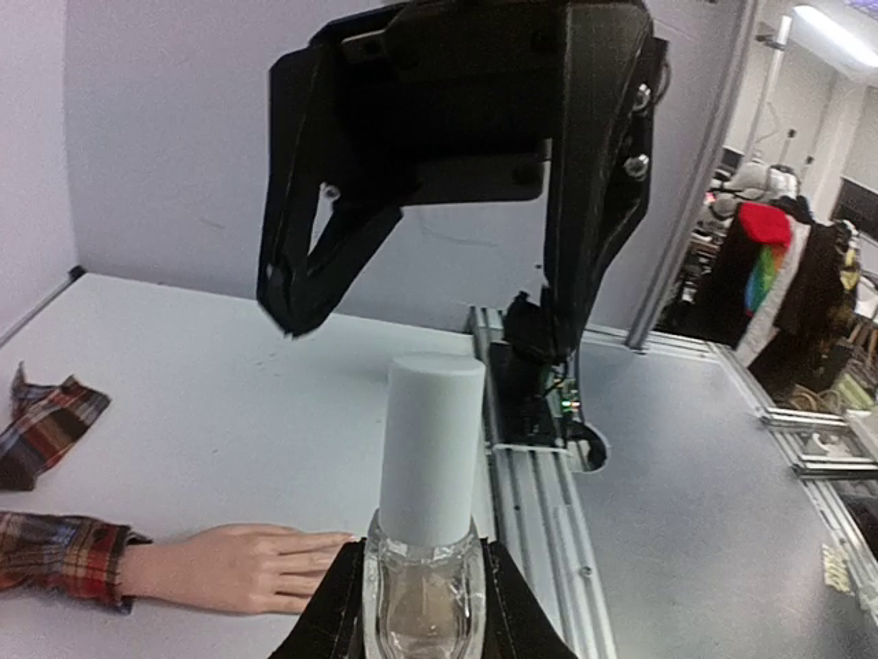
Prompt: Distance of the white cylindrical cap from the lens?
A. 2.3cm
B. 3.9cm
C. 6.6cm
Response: C.

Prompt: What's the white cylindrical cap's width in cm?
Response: 1.5cm.

